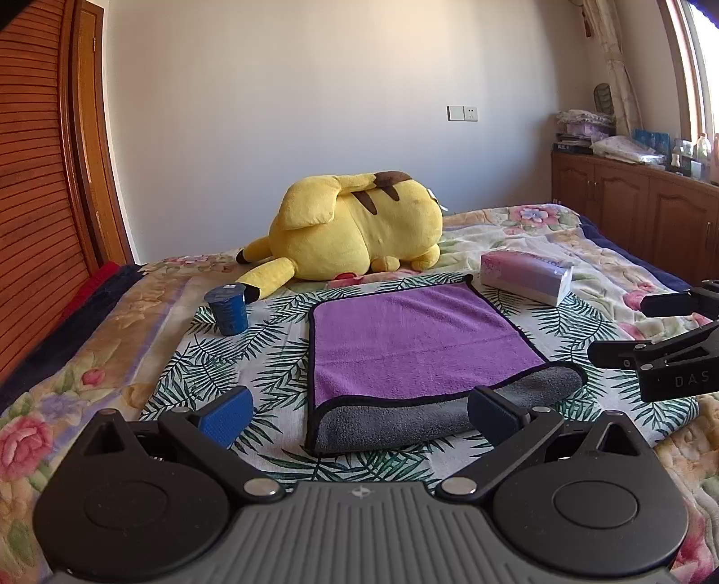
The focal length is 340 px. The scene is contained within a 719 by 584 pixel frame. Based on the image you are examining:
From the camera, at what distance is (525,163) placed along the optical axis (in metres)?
1.655

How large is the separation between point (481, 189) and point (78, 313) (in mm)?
1882

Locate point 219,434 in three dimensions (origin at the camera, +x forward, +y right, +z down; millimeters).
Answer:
(105, -51, 43)

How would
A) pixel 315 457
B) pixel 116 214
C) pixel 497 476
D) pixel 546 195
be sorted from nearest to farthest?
pixel 497 476 < pixel 315 457 < pixel 116 214 < pixel 546 195

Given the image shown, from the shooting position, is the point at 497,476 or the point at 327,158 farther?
the point at 327,158

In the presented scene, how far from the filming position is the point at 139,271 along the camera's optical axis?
799mm

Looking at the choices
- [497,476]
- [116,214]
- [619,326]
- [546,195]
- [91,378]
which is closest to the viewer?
[497,476]

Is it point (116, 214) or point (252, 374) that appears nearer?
point (252, 374)

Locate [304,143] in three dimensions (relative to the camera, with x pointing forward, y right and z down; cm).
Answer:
(152.4, -29.5, -84.6)

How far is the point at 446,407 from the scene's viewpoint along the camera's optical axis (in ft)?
1.032

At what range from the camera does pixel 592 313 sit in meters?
0.462

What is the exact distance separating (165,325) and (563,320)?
70.0 centimetres

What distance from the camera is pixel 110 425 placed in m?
0.074

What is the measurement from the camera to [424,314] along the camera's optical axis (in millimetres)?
501

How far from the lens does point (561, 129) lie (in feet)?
4.940

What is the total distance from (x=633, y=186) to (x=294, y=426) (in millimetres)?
1643

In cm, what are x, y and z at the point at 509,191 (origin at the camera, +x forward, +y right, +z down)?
(173.2, 85.3, -70.0)

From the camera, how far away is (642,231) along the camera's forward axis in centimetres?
108.0

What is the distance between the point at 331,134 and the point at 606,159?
140.0 centimetres

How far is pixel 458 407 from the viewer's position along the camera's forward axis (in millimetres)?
311

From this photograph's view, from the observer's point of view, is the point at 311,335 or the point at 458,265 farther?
the point at 458,265

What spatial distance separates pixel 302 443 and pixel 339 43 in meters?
1.777

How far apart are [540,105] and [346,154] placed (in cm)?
120.1
